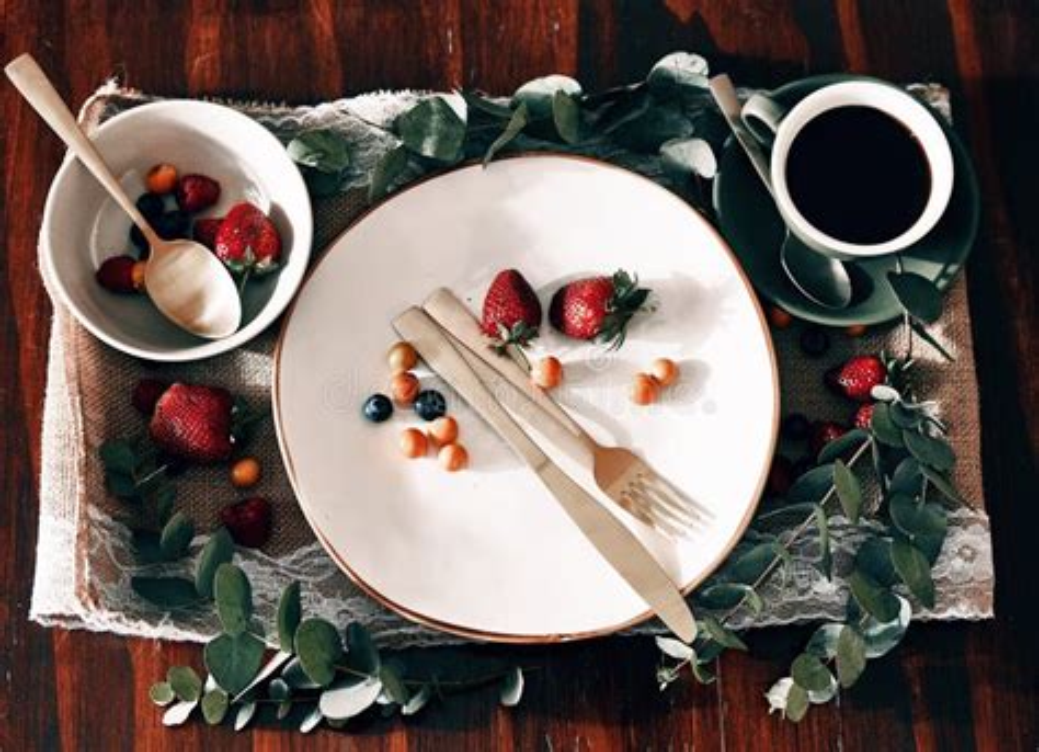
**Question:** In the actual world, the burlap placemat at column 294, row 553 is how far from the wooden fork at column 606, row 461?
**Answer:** about 17.2 cm

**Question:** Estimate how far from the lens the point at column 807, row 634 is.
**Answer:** about 133.8 cm

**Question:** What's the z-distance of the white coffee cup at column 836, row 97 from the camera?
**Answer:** about 130.5 cm

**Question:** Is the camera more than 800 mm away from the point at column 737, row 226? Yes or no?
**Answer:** yes

